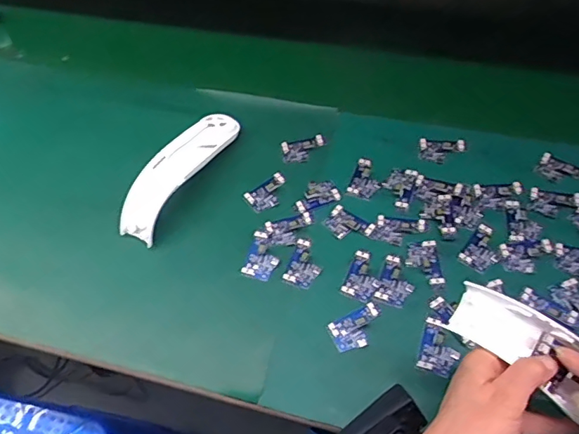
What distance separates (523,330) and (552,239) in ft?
0.69

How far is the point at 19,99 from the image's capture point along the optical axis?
71.9cm

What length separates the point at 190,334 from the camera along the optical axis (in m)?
0.52

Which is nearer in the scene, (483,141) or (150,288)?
(150,288)

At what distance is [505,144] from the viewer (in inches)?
24.39

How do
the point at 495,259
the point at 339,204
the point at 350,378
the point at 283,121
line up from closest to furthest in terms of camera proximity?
the point at 350,378 < the point at 495,259 < the point at 339,204 < the point at 283,121

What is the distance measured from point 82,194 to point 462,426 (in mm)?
547

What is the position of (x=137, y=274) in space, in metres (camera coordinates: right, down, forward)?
(-0.168, 0.063, 0.555)

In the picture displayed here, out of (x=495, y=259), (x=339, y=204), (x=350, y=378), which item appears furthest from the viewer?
(x=339, y=204)

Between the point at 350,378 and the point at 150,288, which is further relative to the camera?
the point at 150,288

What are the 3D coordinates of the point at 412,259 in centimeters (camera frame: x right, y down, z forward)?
(13.4, 4.6, 54.7)

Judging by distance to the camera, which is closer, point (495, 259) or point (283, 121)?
point (495, 259)

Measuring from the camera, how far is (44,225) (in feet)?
2.12

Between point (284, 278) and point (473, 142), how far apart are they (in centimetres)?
28.6

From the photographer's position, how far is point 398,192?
1.934 ft

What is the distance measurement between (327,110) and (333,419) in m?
0.38

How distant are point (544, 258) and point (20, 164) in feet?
2.20

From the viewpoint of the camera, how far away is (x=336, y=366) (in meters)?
0.49

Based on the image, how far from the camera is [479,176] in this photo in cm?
61.0

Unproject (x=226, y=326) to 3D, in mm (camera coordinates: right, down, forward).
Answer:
(-65, 113, 519)

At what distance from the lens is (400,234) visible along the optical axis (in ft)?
1.85

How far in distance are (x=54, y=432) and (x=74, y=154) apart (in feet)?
1.38

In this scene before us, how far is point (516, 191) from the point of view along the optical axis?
57.6 centimetres
